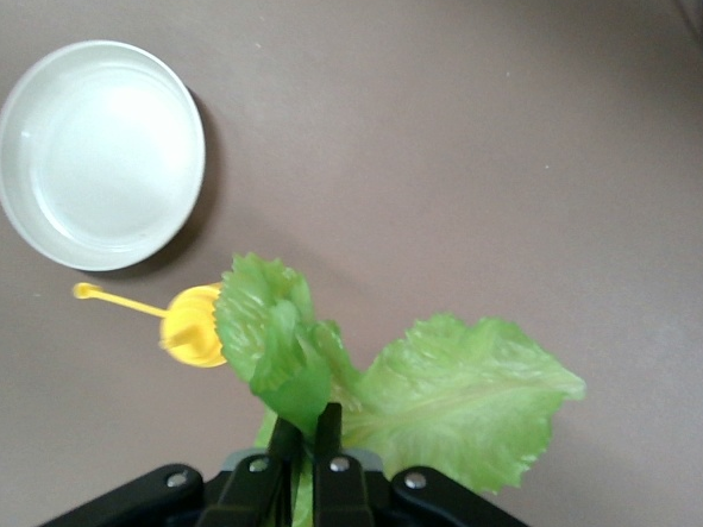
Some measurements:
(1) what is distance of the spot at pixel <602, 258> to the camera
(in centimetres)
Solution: ~37 centimetres.
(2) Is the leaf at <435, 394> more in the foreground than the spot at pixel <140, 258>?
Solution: Yes.
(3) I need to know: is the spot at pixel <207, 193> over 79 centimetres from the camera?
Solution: No.
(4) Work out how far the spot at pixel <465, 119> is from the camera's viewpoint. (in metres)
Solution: ~0.38 metres.
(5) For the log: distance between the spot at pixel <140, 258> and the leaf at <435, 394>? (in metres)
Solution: ~0.31 metres.
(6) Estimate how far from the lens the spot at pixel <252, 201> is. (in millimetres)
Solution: ~403 millimetres.
